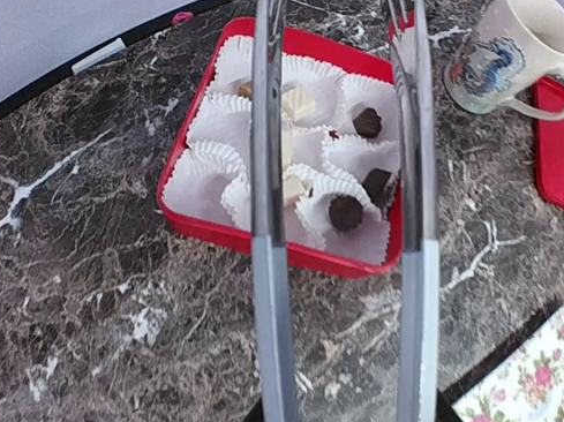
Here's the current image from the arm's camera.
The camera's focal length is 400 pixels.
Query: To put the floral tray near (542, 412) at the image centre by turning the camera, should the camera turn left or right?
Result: right
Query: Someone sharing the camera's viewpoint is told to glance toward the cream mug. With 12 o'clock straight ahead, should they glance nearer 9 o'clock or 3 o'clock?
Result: 3 o'clock
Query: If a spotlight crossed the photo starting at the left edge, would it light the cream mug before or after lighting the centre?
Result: after
